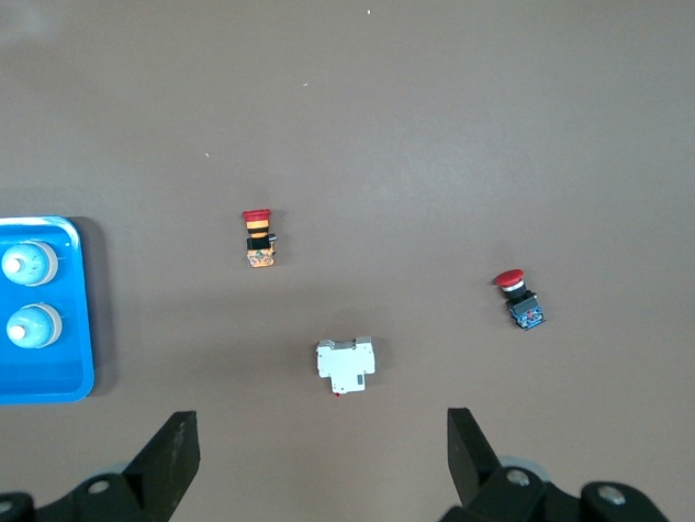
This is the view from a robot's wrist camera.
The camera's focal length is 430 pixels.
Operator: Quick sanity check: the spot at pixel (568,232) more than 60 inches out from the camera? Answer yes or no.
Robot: no
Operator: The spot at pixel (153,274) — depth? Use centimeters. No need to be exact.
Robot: around 61 centimeters
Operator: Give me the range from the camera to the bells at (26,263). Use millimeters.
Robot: around 575 millimeters
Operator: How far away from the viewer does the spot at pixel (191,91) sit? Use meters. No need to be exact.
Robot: around 0.59 meters
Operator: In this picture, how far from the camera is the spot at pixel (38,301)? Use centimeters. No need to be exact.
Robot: around 62 centimeters
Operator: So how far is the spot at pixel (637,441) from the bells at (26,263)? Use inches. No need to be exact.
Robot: around 35 inches
